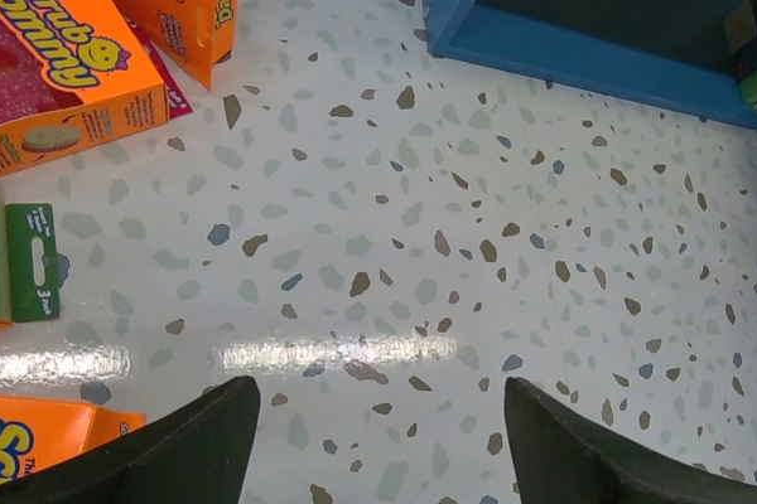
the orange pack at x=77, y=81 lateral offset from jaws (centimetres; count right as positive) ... -16.5
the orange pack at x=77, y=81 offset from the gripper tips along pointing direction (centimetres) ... 18.1
